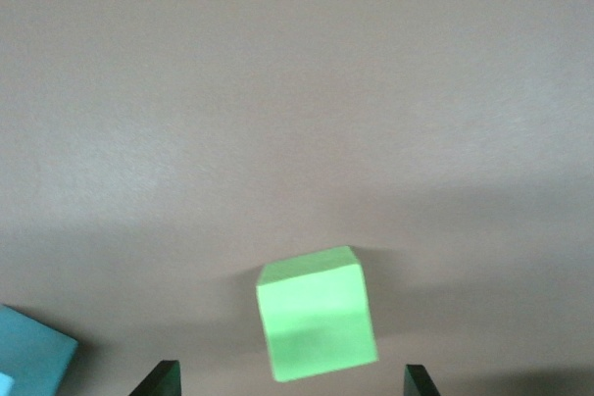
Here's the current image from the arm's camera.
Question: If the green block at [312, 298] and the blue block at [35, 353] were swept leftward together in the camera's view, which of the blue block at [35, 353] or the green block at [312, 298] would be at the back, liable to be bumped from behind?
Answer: the green block

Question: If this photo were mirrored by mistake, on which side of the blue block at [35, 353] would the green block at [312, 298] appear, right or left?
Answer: left

